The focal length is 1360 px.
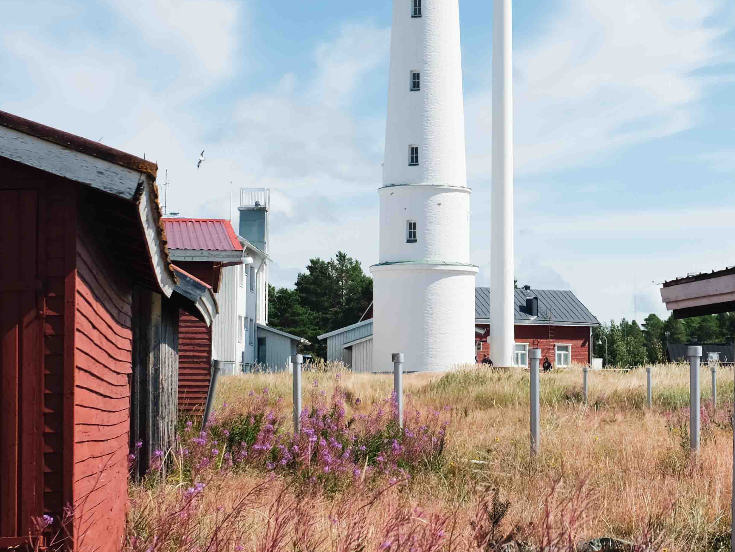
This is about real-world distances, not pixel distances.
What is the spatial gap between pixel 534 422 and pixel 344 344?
131ft

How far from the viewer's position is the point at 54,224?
7171 millimetres

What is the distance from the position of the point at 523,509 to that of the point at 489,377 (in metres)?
20.9

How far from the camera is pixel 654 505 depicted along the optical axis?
13341 mm

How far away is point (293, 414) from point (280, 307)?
60.8 meters

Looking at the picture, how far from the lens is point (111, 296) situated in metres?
9.18

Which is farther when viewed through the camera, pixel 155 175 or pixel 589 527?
pixel 589 527

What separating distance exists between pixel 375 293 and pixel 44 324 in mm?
33363

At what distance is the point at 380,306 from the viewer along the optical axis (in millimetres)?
41337

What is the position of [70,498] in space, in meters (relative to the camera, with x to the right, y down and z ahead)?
(-1.46, 1.10, 7.13)

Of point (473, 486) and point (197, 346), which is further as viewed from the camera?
point (197, 346)

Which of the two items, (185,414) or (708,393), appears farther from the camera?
(708,393)

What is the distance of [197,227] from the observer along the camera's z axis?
20808 millimetres

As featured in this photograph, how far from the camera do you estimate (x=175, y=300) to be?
13.7m

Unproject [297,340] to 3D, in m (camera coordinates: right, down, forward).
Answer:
(-2.81, 2.64, 57.67)

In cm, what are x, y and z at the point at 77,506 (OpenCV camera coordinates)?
(-147, 117, 733)

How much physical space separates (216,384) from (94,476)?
65.3 ft

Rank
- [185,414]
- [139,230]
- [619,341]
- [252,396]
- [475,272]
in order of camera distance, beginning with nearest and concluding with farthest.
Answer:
[139,230]
[185,414]
[252,396]
[475,272]
[619,341]

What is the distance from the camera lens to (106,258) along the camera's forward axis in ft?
29.1

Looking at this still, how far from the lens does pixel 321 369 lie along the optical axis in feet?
135

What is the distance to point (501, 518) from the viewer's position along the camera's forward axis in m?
9.01

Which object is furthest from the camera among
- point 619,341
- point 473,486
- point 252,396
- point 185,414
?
point 619,341

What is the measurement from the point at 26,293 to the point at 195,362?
39.8 ft
